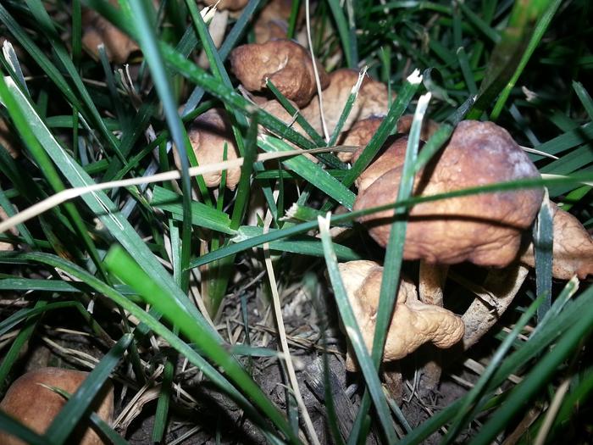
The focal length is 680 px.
Measured from the camera, the closer of the mushroom near (461,215) and the mushroom stem near (435,298) is the mushroom.
Of point (51,222) and the tan mushroom near (405,314), the one sitting further away is point (51,222).
Between point (511,219) and point (492,340), the greater distance from the camera belongs to point (492,340).
